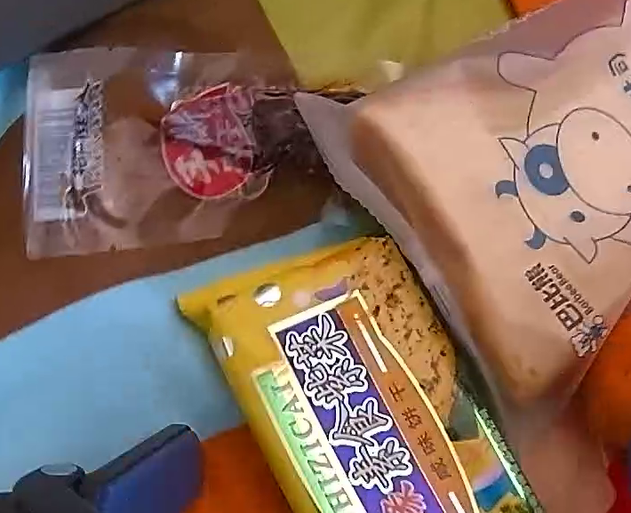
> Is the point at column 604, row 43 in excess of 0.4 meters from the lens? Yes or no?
No.
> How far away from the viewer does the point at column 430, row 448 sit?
0.144 meters.
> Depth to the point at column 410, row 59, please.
0.182 meters.
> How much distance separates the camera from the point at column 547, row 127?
0.156 meters.
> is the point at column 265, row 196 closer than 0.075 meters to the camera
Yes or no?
No.
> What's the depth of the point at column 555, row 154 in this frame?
0.155 meters.
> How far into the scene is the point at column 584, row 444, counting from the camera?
0.147 meters.
